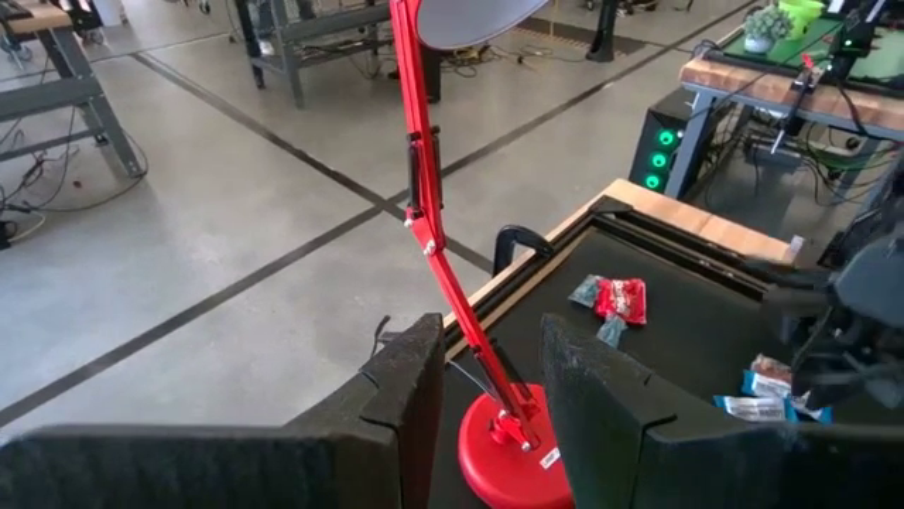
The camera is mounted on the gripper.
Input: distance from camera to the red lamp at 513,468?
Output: About 46.9cm.
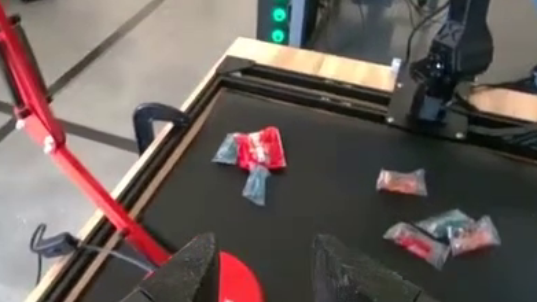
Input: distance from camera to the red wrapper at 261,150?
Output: About 69.1cm.
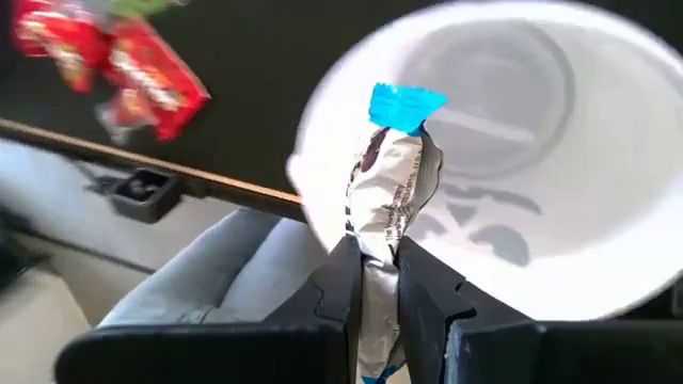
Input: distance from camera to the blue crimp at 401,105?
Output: About 9.2cm.
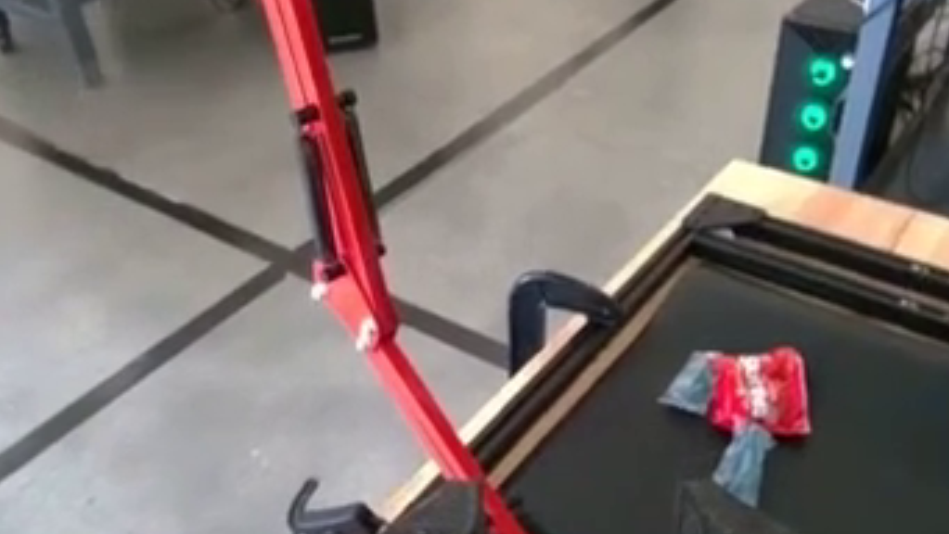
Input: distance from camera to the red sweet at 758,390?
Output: About 67.9cm.
